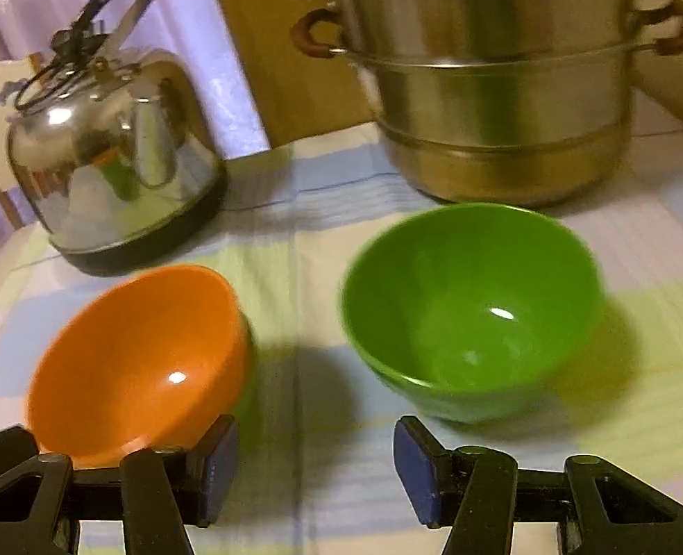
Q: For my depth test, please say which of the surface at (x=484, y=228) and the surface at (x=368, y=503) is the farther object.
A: the surface at (x=484, y=228)
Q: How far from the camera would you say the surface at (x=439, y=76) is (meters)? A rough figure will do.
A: 0.37 metres
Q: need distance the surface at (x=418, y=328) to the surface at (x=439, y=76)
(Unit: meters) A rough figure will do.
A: 0.19 metres
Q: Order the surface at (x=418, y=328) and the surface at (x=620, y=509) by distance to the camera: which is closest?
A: the surface at (x=620, y=509)
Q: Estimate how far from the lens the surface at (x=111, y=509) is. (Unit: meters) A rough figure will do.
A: 0.08 metres
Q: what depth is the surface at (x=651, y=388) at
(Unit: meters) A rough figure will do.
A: 0.29 metres
